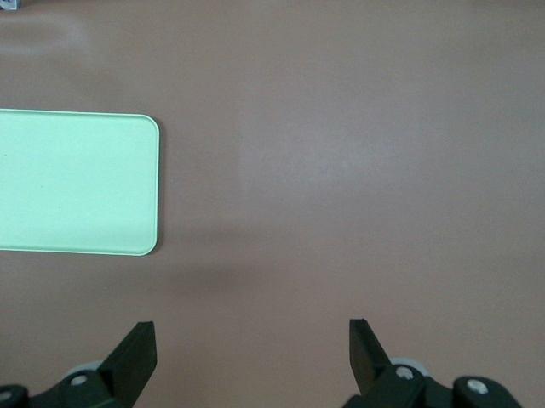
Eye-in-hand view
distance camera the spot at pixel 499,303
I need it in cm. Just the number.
63.7

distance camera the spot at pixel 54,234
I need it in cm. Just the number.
62.5

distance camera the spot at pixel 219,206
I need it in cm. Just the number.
62.7

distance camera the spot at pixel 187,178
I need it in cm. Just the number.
62.4

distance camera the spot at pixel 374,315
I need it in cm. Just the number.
63.8

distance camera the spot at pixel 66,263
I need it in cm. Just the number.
63.3

